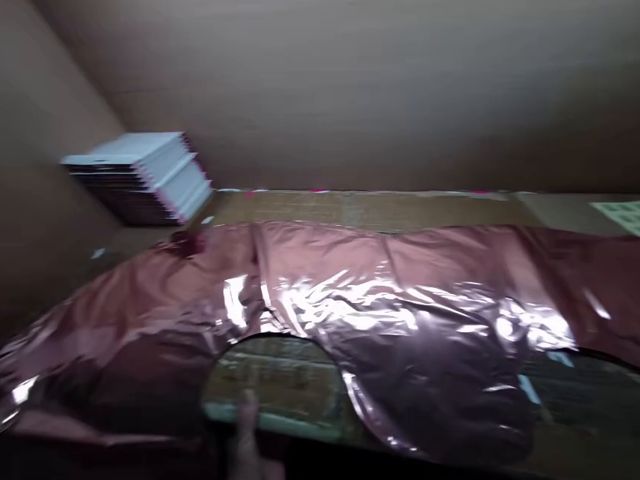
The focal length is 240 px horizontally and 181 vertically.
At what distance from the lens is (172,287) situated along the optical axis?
37.2 cm

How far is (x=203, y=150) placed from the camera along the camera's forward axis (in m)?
0.555

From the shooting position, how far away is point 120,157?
1.260 ft

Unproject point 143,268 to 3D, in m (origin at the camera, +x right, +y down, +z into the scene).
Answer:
(-0.326, 0.071, 0.404)

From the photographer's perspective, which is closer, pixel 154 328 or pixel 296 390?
pixel 296 390

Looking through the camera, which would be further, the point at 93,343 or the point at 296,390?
the point at 93,343

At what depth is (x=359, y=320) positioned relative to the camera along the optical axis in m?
0.335

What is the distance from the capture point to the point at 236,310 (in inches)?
13.34

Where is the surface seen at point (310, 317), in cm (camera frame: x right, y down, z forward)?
(-1.4, 14.6, 33.3)

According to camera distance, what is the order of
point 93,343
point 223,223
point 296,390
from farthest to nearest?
point 223,223, point 93,343, point 296,390

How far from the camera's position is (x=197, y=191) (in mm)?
555

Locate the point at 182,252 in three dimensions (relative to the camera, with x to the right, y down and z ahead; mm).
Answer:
(-269, 31, 436)

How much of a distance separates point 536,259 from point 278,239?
17.18 inches

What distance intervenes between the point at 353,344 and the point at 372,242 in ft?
0.767

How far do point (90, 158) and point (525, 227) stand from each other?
812 millimetres

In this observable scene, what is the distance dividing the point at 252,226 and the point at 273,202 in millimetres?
124

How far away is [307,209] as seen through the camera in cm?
55.3

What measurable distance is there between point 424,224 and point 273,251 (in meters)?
0.308

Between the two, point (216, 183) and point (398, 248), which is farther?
point (216, 183)

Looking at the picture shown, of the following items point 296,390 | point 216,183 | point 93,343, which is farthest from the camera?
point 216,183

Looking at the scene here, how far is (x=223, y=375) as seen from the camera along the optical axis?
0.276 m

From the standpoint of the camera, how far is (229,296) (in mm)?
360

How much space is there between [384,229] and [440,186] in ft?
1.119
